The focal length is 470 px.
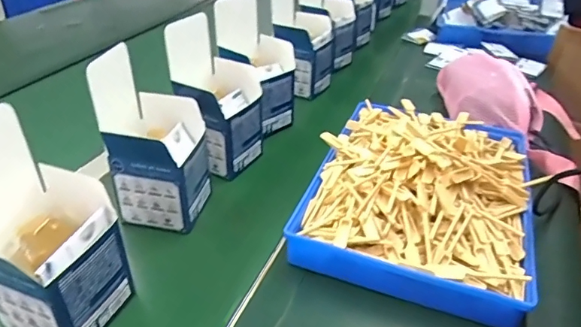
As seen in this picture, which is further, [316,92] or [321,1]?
[321,1]

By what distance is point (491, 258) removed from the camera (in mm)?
438

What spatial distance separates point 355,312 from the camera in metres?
0.428

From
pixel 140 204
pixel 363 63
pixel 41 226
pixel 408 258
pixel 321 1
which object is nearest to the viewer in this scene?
pixel 41 226

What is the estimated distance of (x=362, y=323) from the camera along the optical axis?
41.9 centimetres

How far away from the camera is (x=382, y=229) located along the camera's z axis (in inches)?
18.04

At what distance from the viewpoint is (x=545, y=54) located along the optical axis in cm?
99.5

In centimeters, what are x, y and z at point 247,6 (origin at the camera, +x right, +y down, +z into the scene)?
(-6.1, -22.5, 67.1)

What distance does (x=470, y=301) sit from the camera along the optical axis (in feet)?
1.335

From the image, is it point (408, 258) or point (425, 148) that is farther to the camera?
point (425, 148)

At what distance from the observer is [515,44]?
96.3 centimetres

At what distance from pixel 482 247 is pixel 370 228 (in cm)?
10.8

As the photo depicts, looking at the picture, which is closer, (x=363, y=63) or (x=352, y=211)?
(x=352, y=211)

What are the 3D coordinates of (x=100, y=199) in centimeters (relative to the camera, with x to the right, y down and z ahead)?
(-15.9, 3.0, 39.1)

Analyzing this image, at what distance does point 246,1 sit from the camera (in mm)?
667

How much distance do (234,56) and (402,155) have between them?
26.5 centimetres

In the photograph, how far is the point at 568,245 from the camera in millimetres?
517

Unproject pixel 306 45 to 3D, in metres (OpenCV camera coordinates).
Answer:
(0.026, -0.190, 0.751)

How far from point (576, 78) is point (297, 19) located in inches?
22.37

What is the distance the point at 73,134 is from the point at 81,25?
1.739ft

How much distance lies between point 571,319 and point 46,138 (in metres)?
0.666

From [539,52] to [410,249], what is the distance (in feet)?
2.469

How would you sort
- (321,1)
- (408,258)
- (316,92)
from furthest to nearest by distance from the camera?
(321,1), (316,92), (408,258)
